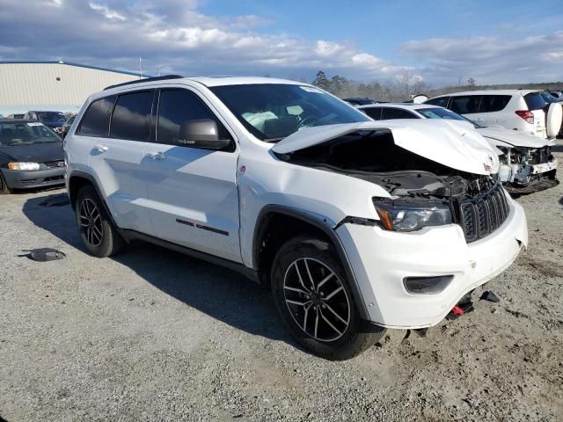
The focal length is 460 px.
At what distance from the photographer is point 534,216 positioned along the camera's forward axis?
6152 mm

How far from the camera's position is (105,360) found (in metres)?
3.16

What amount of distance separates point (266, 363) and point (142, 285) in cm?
189

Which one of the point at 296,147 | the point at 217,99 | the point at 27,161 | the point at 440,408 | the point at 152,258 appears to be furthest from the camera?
the point at 27,161

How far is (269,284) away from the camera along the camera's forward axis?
3512 mm

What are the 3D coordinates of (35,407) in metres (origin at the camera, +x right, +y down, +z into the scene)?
(-1.46, 1.16, 2.69)

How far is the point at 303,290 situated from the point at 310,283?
8cm

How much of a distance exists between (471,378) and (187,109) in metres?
2.92

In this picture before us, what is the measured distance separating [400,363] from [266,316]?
3.81 ft

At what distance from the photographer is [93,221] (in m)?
5.16

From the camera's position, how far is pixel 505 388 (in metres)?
2.66

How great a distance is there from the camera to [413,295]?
8.32ft

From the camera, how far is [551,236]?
5.31m

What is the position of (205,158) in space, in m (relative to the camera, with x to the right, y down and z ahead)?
(-0.59, -0.41, 3.54)

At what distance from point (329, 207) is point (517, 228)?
1422 millimetres

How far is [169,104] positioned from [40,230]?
3767mm

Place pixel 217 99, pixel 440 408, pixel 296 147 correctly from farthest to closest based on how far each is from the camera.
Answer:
pixel 217 99 → pixel 296 147 → pixel 440 408

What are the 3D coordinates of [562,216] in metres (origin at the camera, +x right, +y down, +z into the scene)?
(3.76, 0.08, 6.09)

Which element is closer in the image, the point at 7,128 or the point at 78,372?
the point at 78,372

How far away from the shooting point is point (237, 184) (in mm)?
3293

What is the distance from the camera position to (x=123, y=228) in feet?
15.4

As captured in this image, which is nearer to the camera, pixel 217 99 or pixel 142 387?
pixel 142 387

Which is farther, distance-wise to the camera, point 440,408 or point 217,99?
point 217,99
